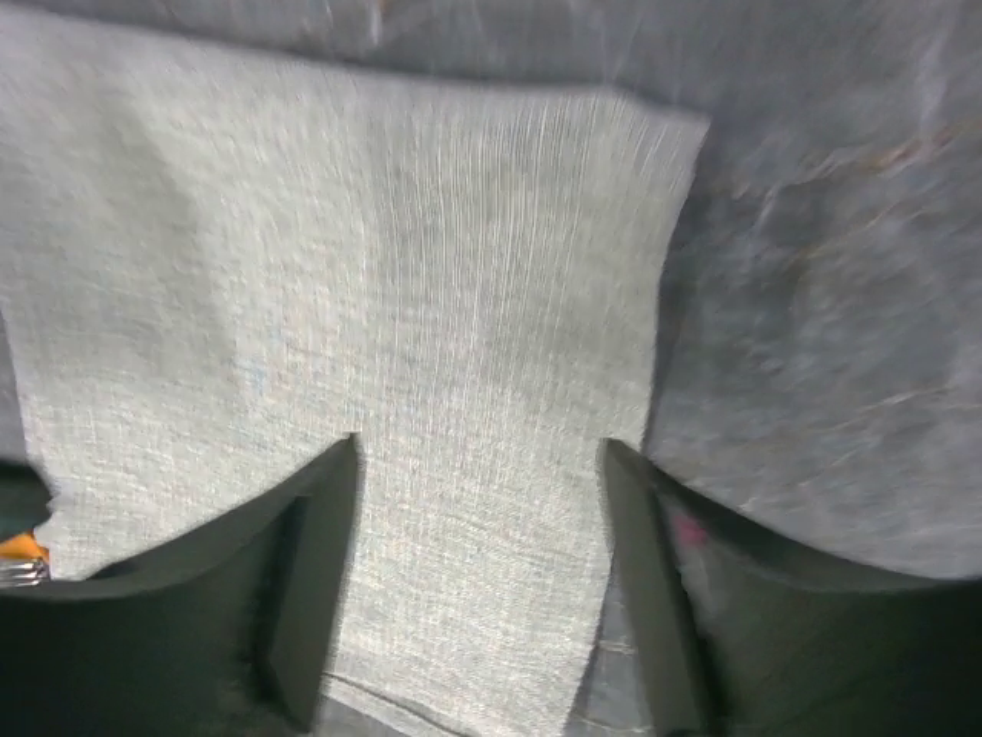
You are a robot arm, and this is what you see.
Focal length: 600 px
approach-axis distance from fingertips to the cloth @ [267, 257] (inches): 3.3
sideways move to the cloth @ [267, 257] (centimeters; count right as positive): -7.3
